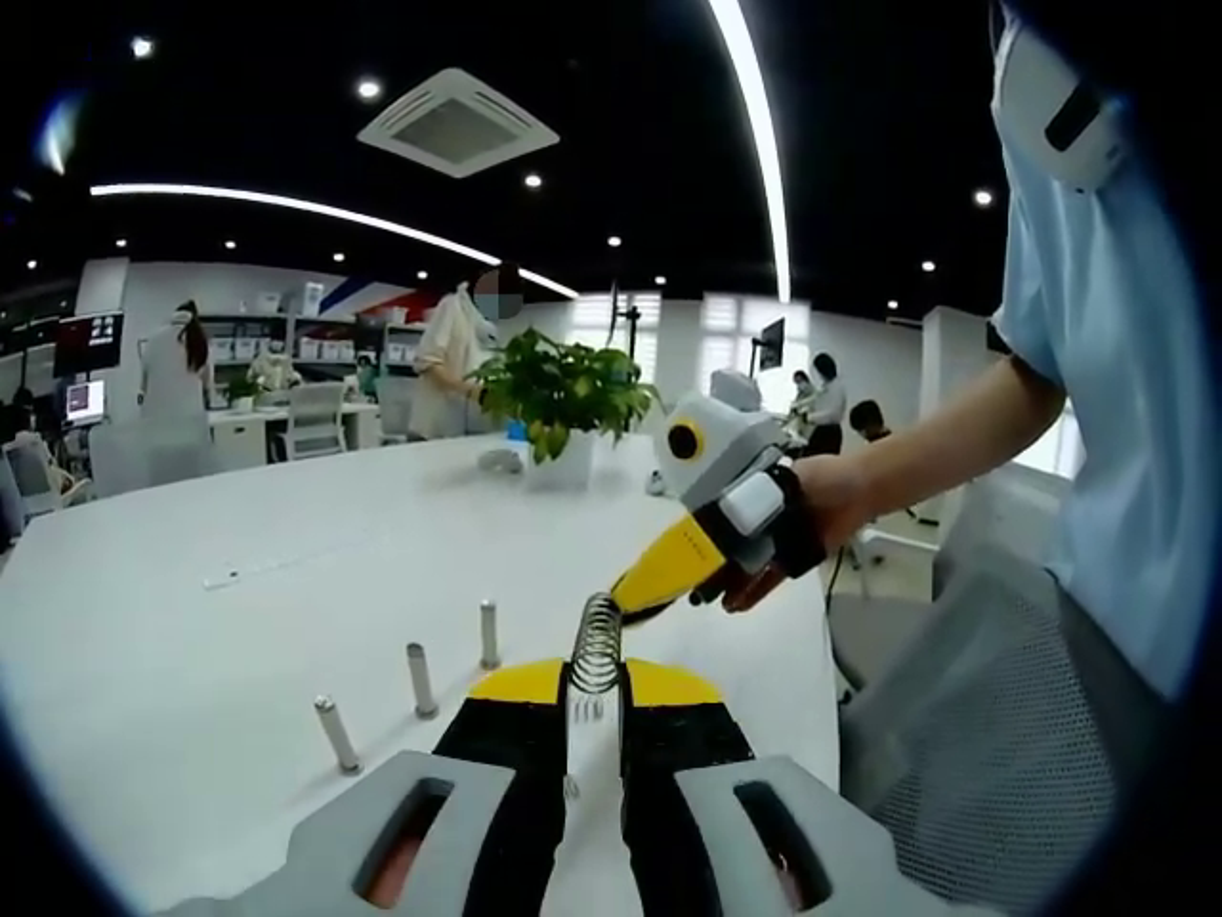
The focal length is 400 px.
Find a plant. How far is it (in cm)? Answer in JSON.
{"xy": [554, 386], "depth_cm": 76.8}
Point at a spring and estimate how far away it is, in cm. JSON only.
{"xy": [600, 635], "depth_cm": 13.1}
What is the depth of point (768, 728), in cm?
22.7
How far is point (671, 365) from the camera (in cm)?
546.3
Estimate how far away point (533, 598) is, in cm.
39.6
